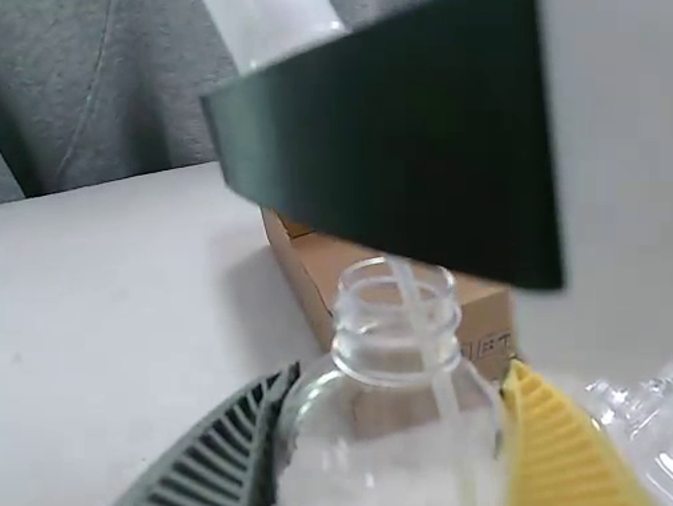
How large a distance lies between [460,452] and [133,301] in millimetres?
267

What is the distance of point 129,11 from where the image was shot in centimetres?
42.7

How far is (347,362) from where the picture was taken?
0.340 feet

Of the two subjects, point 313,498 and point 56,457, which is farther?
point 56,457

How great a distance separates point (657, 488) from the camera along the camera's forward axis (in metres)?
0.214

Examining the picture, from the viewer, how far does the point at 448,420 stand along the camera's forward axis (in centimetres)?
10.1

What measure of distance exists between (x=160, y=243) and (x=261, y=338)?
11.6 centimetres

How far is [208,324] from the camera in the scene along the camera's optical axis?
0.313 metres

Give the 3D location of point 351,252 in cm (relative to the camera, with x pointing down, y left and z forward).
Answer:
(0.0, -0.9, 34.8)

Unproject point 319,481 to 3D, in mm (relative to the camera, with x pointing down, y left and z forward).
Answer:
(39, 3, 104)

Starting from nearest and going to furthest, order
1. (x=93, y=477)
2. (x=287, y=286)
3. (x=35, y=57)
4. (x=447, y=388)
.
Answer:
(x=447, y=388) < (x=93, y=477) < (x=287, y=286) < (x=35, y=57)

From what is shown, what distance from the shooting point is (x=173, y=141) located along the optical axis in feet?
1.598

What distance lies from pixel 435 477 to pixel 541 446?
0.065 ft

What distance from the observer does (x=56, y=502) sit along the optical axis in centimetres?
23.8

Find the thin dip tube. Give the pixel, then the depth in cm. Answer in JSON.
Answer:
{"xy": [424, 345], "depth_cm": 10.0}

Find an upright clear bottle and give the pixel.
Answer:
[390,480]

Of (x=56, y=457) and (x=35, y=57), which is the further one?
(x=35, y=57)

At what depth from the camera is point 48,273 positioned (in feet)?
1.188

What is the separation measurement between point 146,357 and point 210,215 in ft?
0.418
